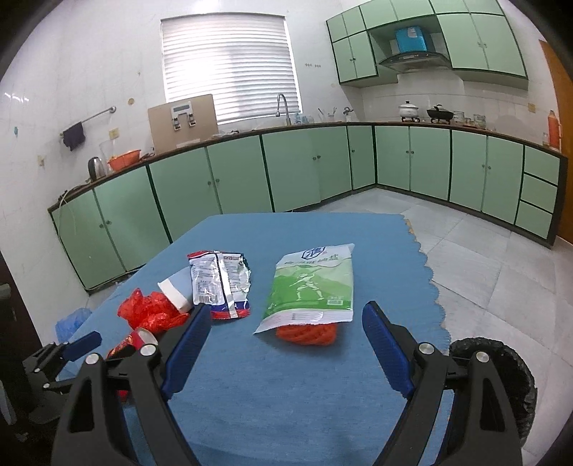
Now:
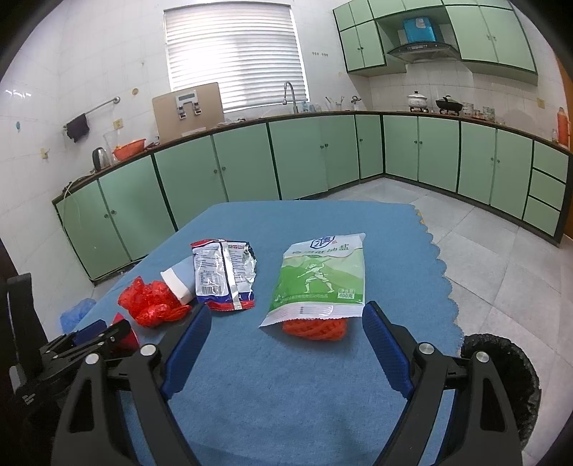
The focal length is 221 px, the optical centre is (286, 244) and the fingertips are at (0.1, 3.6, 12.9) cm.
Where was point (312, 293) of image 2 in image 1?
[303, 300]
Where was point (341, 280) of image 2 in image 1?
[331, 288]
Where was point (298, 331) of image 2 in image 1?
[290, 336]
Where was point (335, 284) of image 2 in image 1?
[325, 292]
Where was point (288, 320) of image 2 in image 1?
[281, 326]
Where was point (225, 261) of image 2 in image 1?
[220, 272]
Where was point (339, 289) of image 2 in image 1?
[328, 296]
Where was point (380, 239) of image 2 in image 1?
[369, 249]
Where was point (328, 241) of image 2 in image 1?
[319, 251]
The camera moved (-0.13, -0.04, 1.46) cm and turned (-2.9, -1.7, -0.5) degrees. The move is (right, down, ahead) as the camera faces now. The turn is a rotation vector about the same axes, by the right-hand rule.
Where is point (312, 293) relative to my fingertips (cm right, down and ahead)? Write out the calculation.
Match in image 1: (303, 300)
Lens distortion: small
Without the rotation = (303, 300) rotated by (2.9, 1.7, 0.5) degrees = (309, 289)
Disparity in y = 289 - 293 = -4 px, too small to triangulate
Depth by eye ≈ 20.6 cm
Right of the camera = (x - centre x) · depth / focal length = (312 - 286) · 20.6 / 221 = 2.4 cm
Down from the camera = (y - centre y) · depth / focal length = (293 - 244) · 20.6 / 221 = 4.6 cm
From the fingertips = (right, down, depth) - fingertips = (2.4, 4.6, 20.6) - (0.1, 3.6, 12.9) = (2.3, 1.0, 7.7) cm
Is that point where the fingertips would close? no
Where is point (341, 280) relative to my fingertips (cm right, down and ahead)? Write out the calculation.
Match in image 1: (331, 288)
Lens distortion: small
Without the rotation = (331, 288) rotated by (2.9, 1.7, 0.5) degrees = (337, 277)
Disparity in x = 337 - 341 = -4 px, too small to triangulate
Depth by eye ≈ 20.8 cm
Right of the camera ≈ 5.4 cm
Down from the camera ≈ 3.5 cm
From the fingertips = (right, down, depth) - fingertips = (5.4, 3.5, 20.8) - (0.1, 3.6, 12.9) = (5.3, -0.1, 7.9) cm
Is that point where the fingertips would close? no
